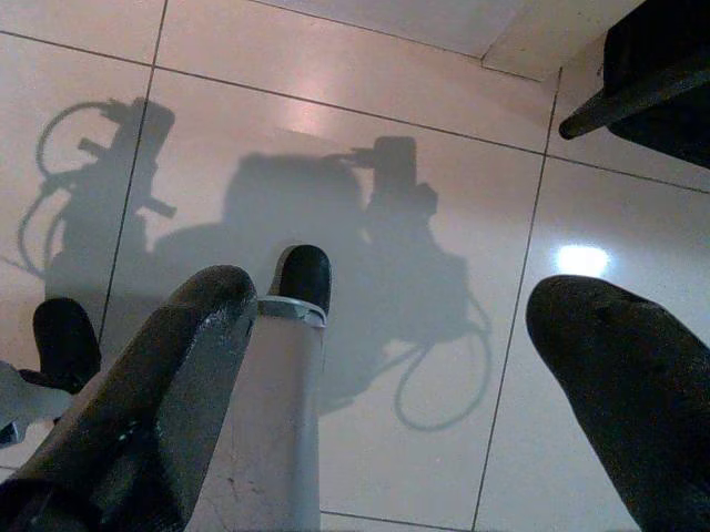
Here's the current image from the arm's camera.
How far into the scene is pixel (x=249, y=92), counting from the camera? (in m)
Approximately 0.603 m.
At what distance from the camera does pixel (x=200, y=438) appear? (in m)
It's about 0.074 m away.
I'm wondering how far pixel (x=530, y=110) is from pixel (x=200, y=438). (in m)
Estimated: 0.673 m.
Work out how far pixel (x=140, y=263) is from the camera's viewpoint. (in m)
Depth: 0.608 m.
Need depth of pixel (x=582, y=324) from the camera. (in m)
0.083 m.
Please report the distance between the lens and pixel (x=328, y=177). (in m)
Estimated at 0.617 m.
